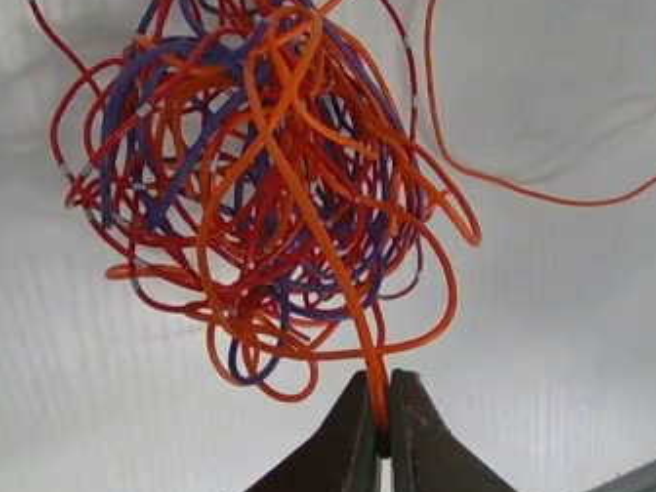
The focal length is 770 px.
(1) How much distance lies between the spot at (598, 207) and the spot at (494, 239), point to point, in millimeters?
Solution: Around 52 millimeters.
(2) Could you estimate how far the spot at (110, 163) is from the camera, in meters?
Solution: Depth: 0.183 meters.
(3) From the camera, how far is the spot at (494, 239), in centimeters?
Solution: Roughly 27.8 centimeters from the viewpoint.
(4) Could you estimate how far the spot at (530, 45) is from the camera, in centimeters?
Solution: That's 26.4 centimeters.
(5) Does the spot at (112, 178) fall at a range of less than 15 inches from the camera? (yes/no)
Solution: Yes.
